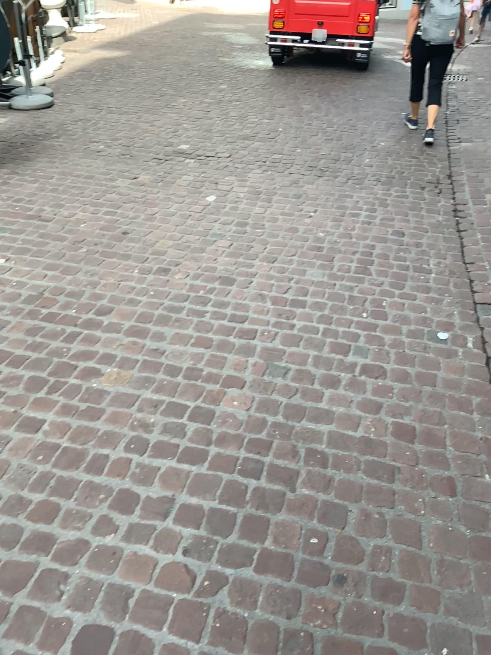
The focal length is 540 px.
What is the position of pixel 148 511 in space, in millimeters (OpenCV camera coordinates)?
(-299, 596, 1689)

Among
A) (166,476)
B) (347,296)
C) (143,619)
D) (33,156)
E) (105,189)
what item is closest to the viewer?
(143,619)

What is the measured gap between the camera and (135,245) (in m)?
3.26

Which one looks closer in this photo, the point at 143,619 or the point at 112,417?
the point at 143,619

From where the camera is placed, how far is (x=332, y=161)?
4.57m

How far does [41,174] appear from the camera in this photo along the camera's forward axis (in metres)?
4.30

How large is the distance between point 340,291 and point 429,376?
74cm

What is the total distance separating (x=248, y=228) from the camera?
137 inches

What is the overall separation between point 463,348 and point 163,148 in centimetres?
340

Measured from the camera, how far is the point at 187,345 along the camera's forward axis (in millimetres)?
2432

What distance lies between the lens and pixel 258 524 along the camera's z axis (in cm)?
165

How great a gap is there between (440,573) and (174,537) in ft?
2.51

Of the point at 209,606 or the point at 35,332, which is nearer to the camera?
the point at 209,606

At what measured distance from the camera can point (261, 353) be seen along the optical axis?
7.82ft

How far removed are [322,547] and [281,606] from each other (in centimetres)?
21

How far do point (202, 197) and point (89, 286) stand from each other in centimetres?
136

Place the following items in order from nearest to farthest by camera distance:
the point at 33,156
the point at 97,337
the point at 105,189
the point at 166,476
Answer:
the point at 166,476
the point at 97,337
the point at 105,189
the point at 33,156

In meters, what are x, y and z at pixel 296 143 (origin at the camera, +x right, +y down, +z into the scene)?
(0.48, -1.62, 4.96)

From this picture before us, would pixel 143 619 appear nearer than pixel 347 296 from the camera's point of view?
Yes

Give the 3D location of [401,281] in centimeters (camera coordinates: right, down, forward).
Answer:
(84, -21, 290)

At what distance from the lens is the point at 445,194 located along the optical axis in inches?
158

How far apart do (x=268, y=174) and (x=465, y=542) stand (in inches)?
130

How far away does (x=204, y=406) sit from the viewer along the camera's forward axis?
2096 mm
